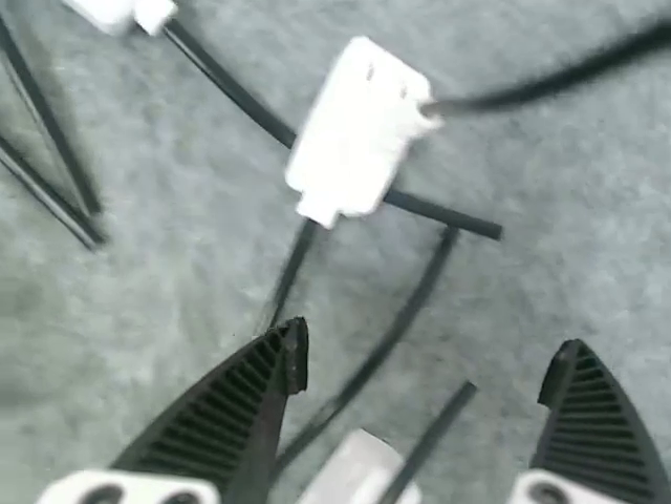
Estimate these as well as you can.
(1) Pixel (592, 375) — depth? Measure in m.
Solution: Approximately 0.104 meters
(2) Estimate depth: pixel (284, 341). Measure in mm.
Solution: Approximately 116 millimeters
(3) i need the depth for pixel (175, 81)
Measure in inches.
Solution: Approximately 6.0 inches
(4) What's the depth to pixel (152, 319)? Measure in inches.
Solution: Approximately 6.1 inches
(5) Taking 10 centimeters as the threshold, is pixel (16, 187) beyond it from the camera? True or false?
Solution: True
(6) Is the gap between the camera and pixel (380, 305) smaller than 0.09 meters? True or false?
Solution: False
